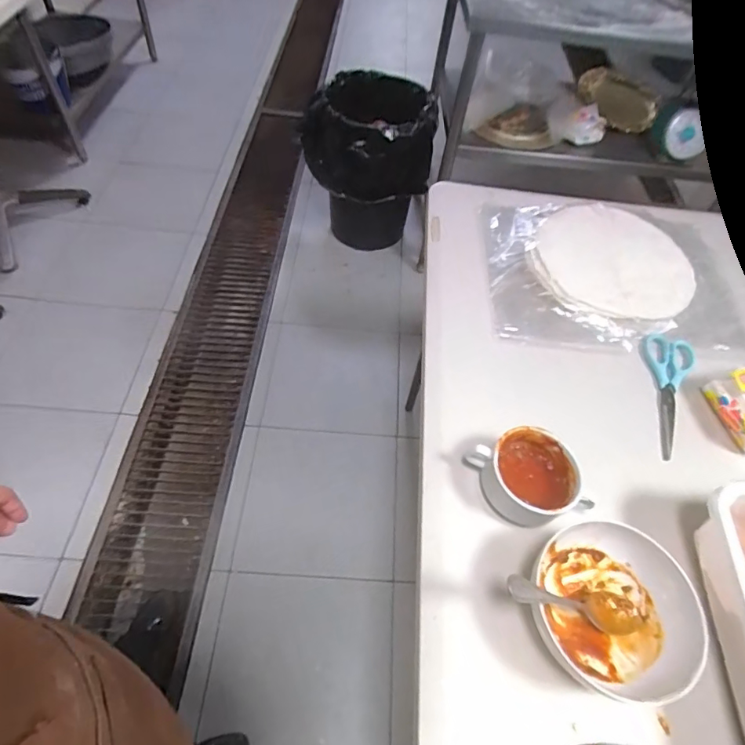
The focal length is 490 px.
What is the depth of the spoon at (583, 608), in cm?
47.0
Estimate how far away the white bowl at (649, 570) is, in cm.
48.2
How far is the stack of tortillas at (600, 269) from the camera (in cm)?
81.4
